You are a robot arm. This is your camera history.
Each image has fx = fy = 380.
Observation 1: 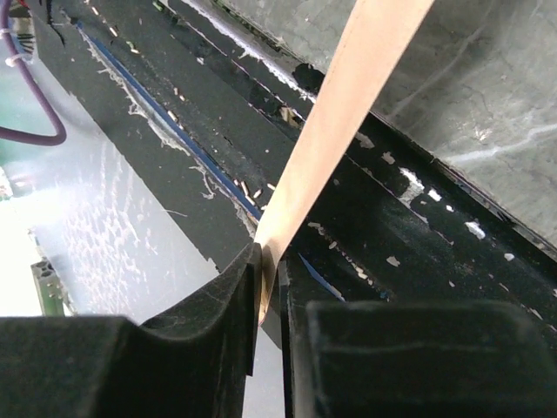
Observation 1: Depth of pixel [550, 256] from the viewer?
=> ~0.092 m
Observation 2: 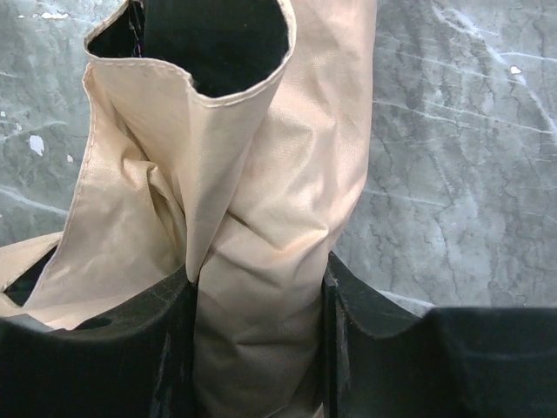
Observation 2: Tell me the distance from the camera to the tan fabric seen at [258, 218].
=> ~0.091 m
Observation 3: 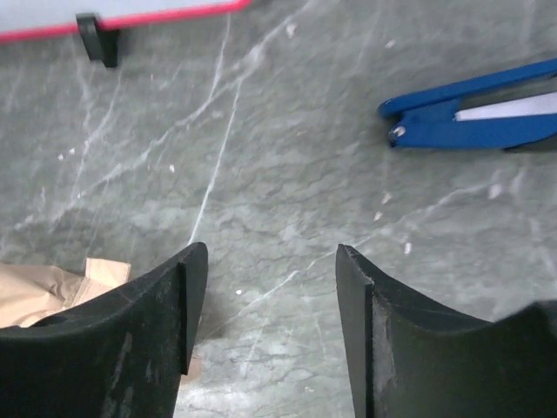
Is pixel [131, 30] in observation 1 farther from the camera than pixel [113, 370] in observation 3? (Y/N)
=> Y
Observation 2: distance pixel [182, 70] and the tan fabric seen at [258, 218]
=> ~0.037 m
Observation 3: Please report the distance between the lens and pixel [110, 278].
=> ~0.252 m
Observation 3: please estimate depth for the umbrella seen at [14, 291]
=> ~0.237 m
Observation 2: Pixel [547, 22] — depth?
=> ~0.135 m
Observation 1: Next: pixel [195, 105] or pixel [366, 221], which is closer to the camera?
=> Pixel [366, 221]
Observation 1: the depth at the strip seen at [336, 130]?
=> ~0.113 m
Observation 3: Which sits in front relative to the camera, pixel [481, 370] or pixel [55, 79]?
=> Pixel [481, 370]
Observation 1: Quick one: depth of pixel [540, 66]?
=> ~0.081 m
